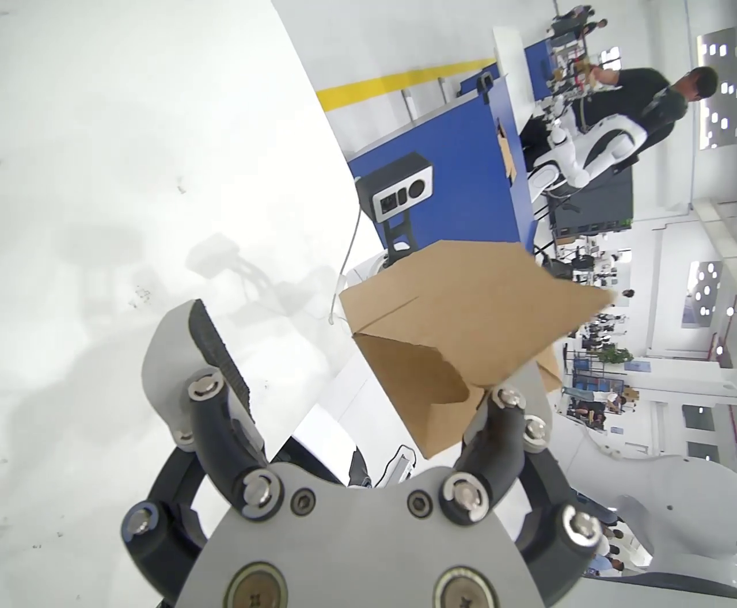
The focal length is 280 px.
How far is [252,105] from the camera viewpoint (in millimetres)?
379

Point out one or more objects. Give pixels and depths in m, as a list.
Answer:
- carton (459, 321): 0.090 m

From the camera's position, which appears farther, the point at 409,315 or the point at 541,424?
the point at 409,315

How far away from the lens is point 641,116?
150.1 cm

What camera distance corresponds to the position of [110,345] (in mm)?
271

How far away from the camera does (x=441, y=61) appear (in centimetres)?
226.8

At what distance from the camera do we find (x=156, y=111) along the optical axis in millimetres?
297

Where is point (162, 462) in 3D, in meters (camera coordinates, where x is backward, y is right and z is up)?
(-0.303, -0.226, -0.173)

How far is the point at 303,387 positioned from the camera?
0.448m

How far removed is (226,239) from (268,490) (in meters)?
0.361

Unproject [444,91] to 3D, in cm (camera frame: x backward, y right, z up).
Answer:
(-229.9, 74.2, 190.4)

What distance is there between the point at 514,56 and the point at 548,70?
1.778ft

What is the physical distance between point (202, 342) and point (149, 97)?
1.224 feet

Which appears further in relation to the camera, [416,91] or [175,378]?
[416,91]

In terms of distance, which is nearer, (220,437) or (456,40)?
(220,437)

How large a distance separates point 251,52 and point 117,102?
0.693ft

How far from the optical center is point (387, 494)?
6.1 centimetres

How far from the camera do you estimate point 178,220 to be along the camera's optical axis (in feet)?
1.043
